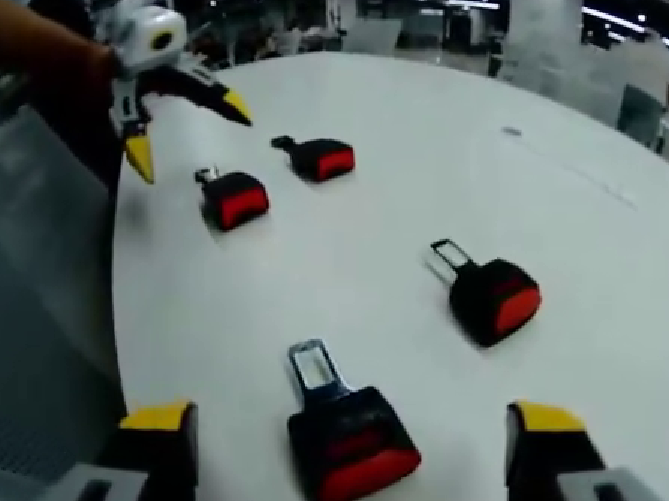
[INFO] the point at (401,8) vs the point at (334,62) farther: the point at (401,8)
[INFO] the point at (183,33)/the point at (343,5) farther from lens: the point at (343,5)
[INFO] depth at the point at (349,0): 4358 mm
[INFO] distance the point at (163,377) to the point at (334,62): 1359 mm
